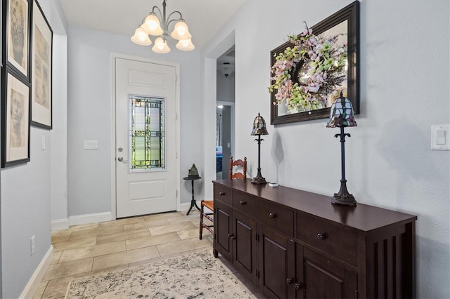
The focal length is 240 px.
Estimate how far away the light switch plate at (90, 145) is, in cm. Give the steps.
Edges: (84, 144), (98, 144)
Actual size ≈ 20.8 cm
Size in the image = 98 − 84 = 14 px
Distance = focal length × actual size / size in the image = 240 × 20.8 / 14 = 356.6 cm
